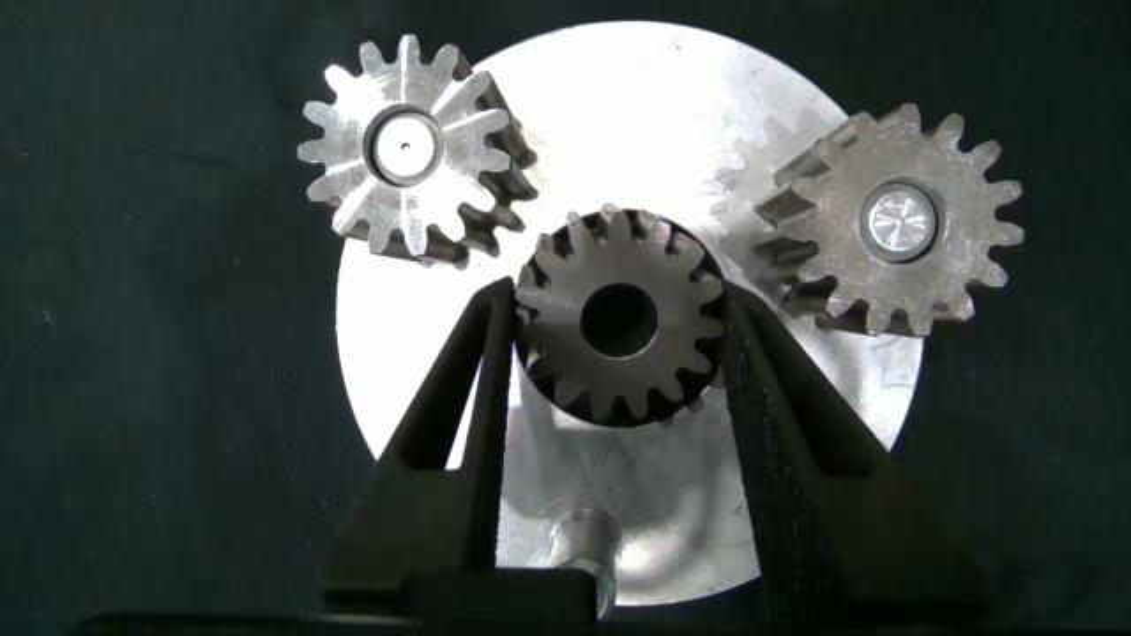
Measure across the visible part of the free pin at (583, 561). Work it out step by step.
True size: about 1.4 cm
Edge pixels: (550, 560), (615, 563)
Apparent size = sqrt((615 - 550)^2 + (563 - 560)^2) = 65 px
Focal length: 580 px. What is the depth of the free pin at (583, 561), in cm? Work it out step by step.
Distance from the camera = focal length * true size / apparent size = 580 * 1.4 / 65 = 12.5 cm
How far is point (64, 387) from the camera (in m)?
0.151
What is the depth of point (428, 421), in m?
0.086
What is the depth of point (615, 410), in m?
0.123
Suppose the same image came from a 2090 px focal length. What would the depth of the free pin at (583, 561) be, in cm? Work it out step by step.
Distance from the camera = focal length * true size / apparent size = 2090 * 1.4 / 65 = 45.0 cm
